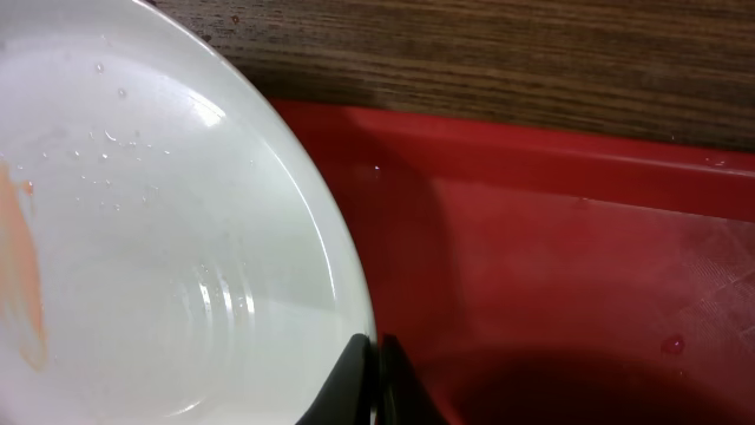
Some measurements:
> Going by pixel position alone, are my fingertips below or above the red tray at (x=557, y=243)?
Below
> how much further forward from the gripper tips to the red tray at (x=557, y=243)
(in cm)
2.1 cm
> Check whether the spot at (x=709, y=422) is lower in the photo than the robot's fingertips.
Yes
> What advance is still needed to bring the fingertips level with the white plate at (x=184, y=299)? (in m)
0.025 m
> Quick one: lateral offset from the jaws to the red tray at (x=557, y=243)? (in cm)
Right: 5.1 cm
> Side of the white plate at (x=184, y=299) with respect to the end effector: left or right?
Left
